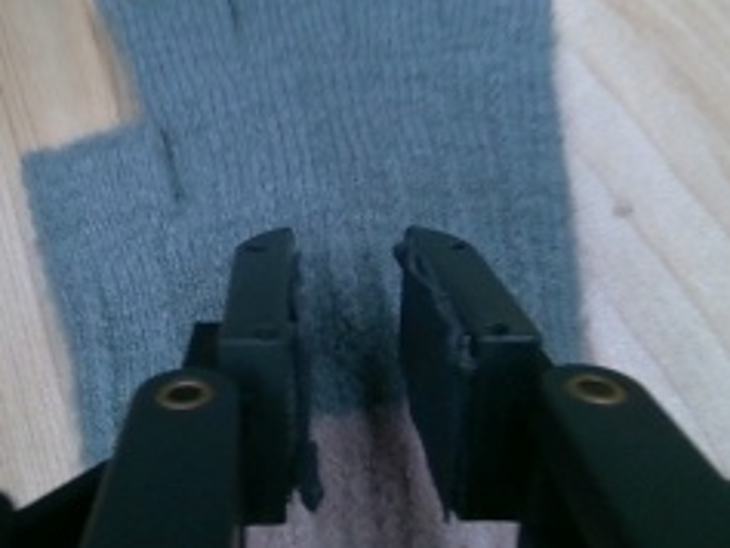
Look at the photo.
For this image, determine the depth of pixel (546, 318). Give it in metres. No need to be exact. 0.15
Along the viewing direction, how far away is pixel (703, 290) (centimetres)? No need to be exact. 15
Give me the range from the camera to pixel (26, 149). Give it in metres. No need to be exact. 0.15
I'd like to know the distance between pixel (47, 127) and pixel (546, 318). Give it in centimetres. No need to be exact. 12
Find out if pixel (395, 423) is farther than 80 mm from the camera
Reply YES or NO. YES
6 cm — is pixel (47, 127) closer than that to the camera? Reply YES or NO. NO
